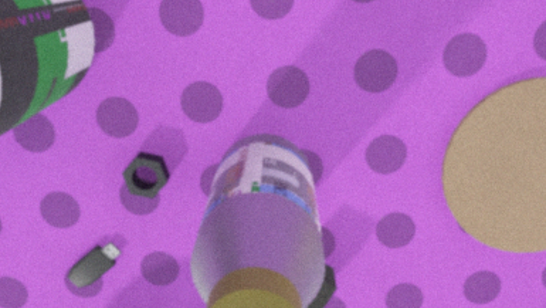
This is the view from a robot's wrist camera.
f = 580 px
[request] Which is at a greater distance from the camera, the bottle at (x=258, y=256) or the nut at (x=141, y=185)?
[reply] The nut, by depth.
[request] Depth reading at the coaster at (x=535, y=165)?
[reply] The camera is 28.4 cm from the coaster at (x=535, y=165).
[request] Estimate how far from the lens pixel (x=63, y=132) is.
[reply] 28.6 cm or so.
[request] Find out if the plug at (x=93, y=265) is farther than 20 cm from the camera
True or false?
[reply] True.
